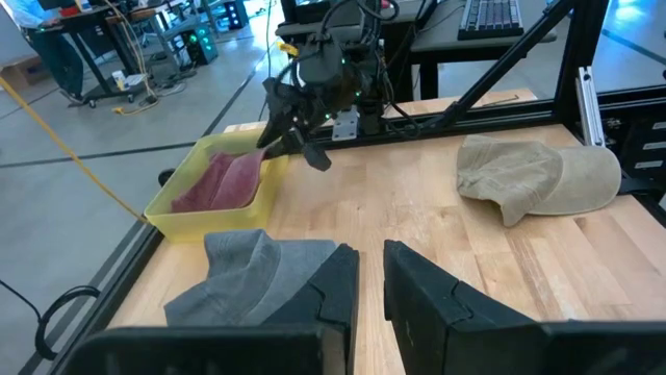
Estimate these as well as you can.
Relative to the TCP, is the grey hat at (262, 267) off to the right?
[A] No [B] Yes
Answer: A
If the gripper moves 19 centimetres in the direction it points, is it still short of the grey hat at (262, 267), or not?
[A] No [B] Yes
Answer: B
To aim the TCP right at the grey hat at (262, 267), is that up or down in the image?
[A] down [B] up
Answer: A
